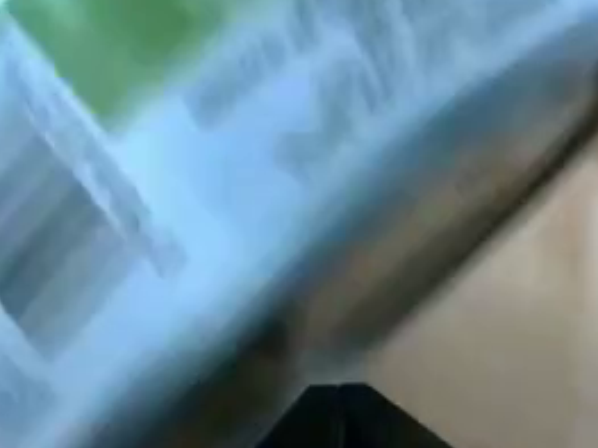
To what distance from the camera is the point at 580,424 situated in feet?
0.431

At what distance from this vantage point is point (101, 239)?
0.049m

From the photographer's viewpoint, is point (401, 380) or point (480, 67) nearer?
point (480, 67)

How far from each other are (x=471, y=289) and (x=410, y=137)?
0.316 feet

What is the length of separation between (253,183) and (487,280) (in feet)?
0.335

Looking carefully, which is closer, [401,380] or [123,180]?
[123,180]

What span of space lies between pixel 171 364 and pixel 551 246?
11.6cm

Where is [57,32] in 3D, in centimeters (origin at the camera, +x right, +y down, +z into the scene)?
(-1.6, -1.3, 5.0)

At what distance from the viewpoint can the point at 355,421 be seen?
89mm

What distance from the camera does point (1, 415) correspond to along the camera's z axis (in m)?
0.057

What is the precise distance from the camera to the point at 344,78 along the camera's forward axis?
48 mm

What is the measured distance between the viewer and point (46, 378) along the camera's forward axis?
0.174 feet

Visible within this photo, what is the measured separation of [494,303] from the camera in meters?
0.140

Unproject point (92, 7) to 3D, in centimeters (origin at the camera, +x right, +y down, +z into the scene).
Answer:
(-1.4, -1.4, 5.0)

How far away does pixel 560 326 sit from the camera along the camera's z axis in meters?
0.140

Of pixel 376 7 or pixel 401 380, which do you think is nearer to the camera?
pixel 376 7

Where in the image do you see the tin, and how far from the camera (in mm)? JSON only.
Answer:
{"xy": [226, 173], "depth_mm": 48}
